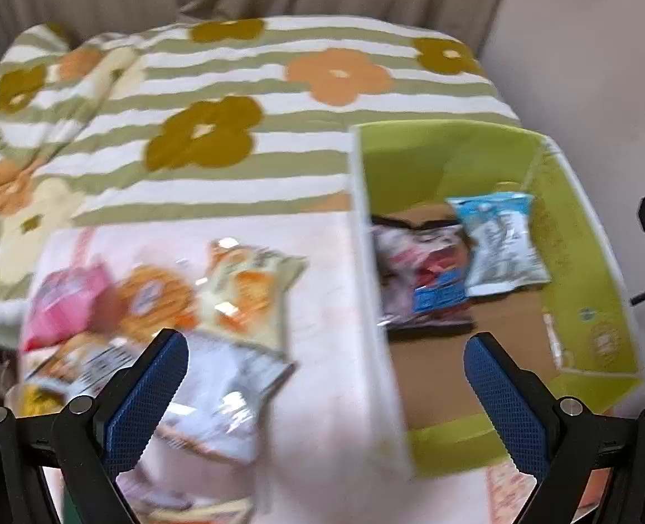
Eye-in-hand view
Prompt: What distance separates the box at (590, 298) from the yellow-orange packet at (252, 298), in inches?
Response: 13.3 in

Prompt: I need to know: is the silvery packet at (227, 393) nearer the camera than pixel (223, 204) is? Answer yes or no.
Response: Yes

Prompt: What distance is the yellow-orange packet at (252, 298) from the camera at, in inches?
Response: 12.4 in

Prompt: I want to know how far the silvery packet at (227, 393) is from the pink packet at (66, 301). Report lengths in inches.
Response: 7.5 in

